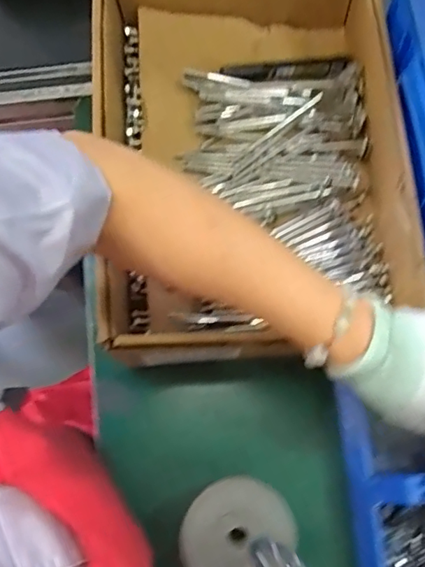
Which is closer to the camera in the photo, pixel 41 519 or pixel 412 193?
pixel 41 519

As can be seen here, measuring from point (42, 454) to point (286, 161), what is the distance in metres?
0.349

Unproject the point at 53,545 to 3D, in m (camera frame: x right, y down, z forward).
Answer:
(-0.076, 0.125, 0.243)

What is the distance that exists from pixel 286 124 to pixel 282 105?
0.021m

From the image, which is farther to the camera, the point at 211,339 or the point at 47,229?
the point at 211,339

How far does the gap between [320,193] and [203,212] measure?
214 mm

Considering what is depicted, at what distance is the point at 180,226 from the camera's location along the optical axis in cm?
31.6

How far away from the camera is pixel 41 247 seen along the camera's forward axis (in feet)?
0.906

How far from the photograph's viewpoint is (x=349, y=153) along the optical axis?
515mm

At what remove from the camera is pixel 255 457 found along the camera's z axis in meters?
0.494

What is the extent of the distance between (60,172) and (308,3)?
383 mm

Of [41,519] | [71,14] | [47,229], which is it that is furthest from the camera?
[71,14]

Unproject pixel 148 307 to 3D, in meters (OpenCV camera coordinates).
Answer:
(-0.057, 0.023, 0.474)

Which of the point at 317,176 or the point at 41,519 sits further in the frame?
the point at 317,176

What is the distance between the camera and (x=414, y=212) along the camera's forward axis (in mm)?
438

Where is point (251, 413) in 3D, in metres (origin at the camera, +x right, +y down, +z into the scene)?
(0.039, 0.128, 0.499)

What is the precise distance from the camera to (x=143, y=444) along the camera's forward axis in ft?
1.623

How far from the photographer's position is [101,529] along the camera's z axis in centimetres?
26.6

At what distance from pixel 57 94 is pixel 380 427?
483 millimetres

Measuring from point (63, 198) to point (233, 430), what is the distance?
30.3 centimetres

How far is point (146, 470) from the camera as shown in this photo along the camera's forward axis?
49.2cm

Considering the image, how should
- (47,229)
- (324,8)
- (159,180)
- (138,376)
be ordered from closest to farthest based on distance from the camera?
(47,229) < (159,180) < (138,376) < (324,8)

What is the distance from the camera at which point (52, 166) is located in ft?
0.938
